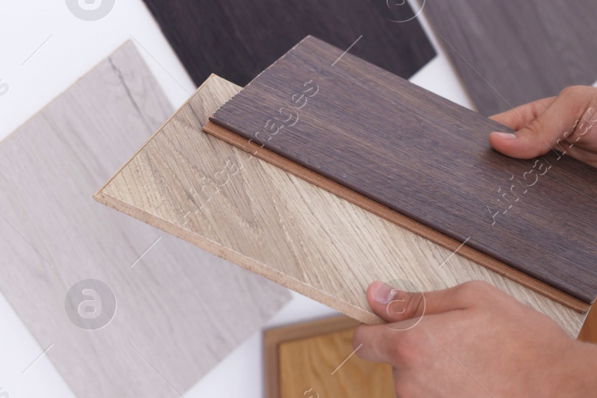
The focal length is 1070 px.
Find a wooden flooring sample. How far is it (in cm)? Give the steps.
Pixel: (284, 220)
Edge pixels: (128, 161), (572, 335)
Apparent span = sqrt((572 - 128)^2 + (335 - 161)^2) = 477 px
Actual span ≈ 24.8 cm
Depth = focal length * actual span / apparent span = 1070 * 24.8 / 477 = 55.6 cm
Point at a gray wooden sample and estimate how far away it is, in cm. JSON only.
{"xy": [103, 247], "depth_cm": 84.4}
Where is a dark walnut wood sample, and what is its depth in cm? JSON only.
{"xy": [440, 166], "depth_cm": 61.5}
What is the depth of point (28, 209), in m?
0.819
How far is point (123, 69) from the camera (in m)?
0.835
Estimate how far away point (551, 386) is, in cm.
49.6
